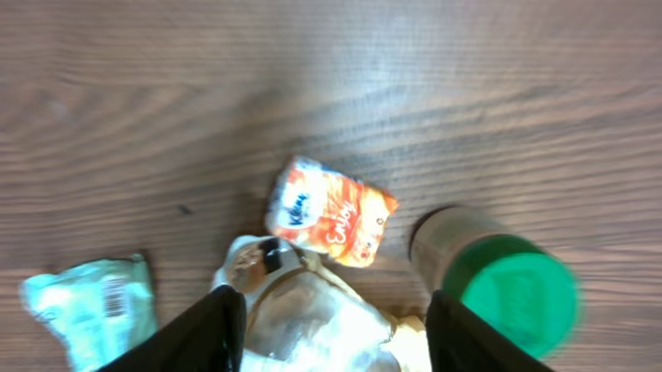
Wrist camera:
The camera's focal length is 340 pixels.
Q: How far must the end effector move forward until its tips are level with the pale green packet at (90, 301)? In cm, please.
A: 9.0
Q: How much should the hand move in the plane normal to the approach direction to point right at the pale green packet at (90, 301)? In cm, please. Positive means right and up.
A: -15.7, -9.0
